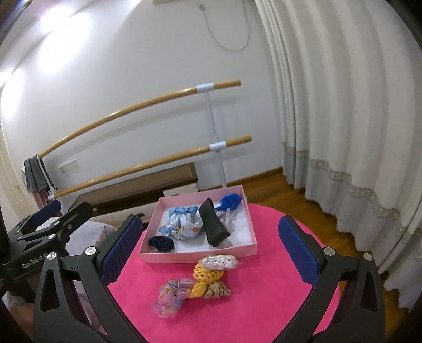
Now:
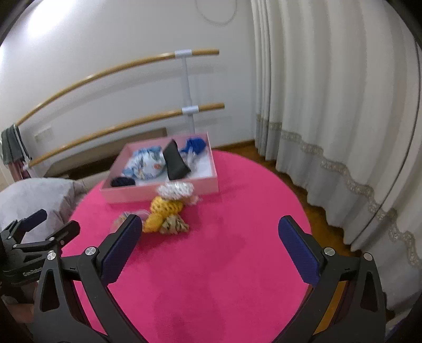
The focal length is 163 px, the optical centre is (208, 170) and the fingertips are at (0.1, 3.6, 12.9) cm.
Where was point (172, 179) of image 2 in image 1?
[212, 244]
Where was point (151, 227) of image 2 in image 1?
[196, 295]
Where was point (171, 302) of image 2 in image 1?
out of view
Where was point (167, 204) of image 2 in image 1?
[209, 273]
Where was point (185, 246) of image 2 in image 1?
[227, 308]
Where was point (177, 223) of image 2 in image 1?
[220, 290]
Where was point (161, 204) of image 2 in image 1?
[204, 272]
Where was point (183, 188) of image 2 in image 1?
[226, 261]
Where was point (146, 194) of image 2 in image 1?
[187, 258]
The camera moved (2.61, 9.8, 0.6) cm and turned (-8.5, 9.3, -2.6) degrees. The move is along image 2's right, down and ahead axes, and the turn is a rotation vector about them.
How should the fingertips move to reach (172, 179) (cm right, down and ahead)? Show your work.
Match in image 1: (212, 244)
Lens distortion: too large to triangulate
Depth by eye ≈ 37.4 cm
Right of the camera = (x − centre x) × depth ÷ focal length = (172 − 208) × 37.4 ÷ 163 = -8.3 cm
Down from the camera = (y − centre y) × depth ÷ focal length = (179 − 170) × 37.4 ÷ 163 = 2.1 cm
Offset = (right, down, depth) − fingertips = (-8.3, 2.1, 37.4) − (0.1, 3.6, 12.9) = (-8.4, -1.5, 24.5) cm
Between the fingers? no
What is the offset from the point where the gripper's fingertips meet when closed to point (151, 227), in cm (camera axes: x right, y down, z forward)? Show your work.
Match in image 1: (196, 295)
Lens distortion: too large to triangulate
Depth by eye ≈ 26.3 cm
Right of the camera ≈ -10.0 cm
Down from the camera ≈ 10.2 cm
Offset = (right, down, depth) − fingertips = (-10.0, 10.2, 26.3) − (0.1, 3.6, 12.9) = (-10.1, 6.6, 13.4) cm
Between the fingers? no
